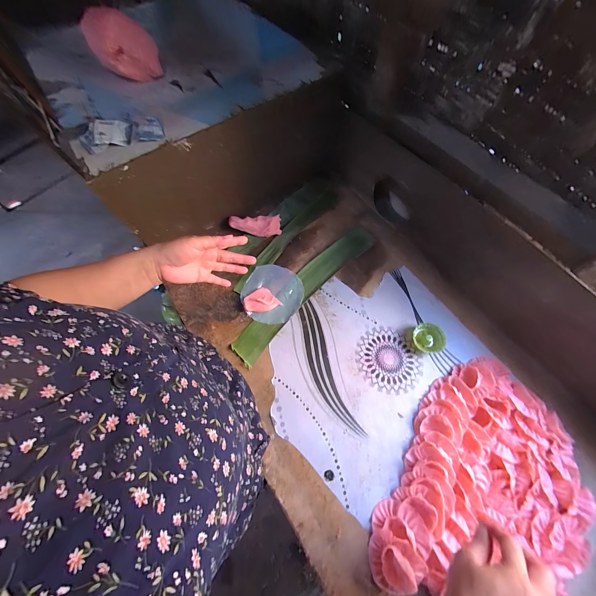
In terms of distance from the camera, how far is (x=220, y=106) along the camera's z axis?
49.0 centimetres

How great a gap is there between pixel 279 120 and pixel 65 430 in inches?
22.73

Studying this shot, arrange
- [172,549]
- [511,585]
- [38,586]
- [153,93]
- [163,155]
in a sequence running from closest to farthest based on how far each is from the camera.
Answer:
1. [38,586]
2. [172,549]
3. [511,585]
4. [163,155]
5. [153,93]

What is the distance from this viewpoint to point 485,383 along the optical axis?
454 mm

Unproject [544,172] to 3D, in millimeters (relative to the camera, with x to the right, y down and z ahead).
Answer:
(478, -243, 488)

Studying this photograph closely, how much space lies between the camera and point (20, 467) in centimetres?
14.0

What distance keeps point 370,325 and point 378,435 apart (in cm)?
20.8

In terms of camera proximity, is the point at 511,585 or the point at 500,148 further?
the point at 500,148

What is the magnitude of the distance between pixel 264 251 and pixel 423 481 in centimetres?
54.8

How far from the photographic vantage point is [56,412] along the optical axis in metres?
0.172

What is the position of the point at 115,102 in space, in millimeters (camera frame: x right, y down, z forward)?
(-351, -378, 485)

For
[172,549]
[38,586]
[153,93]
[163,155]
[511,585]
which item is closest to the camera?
[38,586]

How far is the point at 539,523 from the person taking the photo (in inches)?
15.04

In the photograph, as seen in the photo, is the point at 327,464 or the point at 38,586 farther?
the point at 327,464

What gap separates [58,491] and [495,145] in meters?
0.794

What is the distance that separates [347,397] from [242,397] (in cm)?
22.8

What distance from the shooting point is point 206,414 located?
0.795 ft

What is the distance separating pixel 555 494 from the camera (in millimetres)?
391

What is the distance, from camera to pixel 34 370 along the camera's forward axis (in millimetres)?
184

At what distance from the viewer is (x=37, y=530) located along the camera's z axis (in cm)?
12.6

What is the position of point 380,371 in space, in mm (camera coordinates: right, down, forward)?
(164, 147, 501)

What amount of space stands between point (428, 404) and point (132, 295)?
0.528m

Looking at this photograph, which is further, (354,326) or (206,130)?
(354,326)
